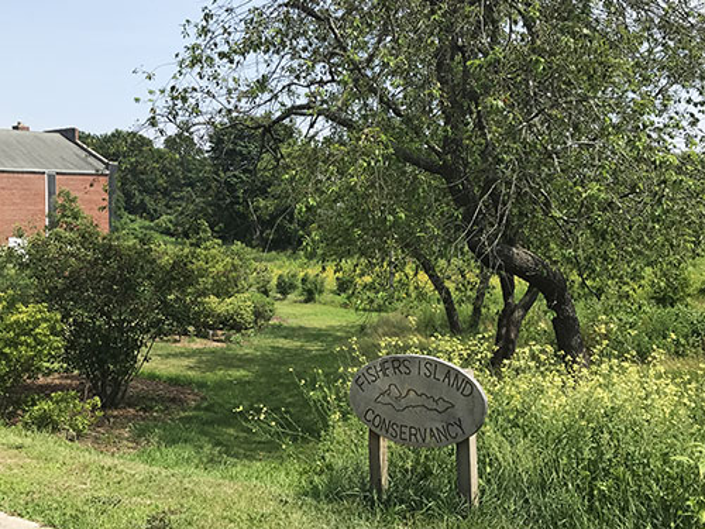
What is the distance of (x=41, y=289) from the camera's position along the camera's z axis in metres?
9.18

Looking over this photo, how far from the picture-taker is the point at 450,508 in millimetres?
4423

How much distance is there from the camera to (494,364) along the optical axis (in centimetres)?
1057

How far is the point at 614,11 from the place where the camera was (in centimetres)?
830

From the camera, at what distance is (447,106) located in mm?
8308

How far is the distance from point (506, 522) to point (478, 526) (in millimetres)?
182

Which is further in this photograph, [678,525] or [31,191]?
[31,191]

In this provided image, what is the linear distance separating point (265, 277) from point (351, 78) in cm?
1709

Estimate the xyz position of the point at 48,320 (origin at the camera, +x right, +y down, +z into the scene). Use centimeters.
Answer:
(-360, 67, 834)

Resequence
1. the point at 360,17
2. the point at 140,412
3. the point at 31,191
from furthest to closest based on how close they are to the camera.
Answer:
the point at 31,191
the point at 140,412
the point at 360,17

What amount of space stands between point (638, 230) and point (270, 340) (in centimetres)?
1125

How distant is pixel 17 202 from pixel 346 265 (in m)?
35.1

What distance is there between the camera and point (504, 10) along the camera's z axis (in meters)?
7.82

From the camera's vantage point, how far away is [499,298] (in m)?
19.4

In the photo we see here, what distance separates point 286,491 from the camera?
495 cm

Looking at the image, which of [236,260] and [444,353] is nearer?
[444,353]

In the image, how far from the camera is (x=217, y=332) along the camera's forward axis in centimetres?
1787

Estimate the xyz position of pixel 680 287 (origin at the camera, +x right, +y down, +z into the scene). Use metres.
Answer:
(6.16, 0.43, 13.97)

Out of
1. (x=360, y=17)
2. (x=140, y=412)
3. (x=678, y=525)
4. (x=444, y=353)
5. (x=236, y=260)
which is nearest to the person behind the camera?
(x=678, y=525)

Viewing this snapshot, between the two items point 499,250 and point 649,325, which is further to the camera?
point 649,325

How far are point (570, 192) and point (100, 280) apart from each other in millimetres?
5932

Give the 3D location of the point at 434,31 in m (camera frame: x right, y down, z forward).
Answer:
(0.86, -2.45, 7.63)

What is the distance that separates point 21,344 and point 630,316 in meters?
7.94
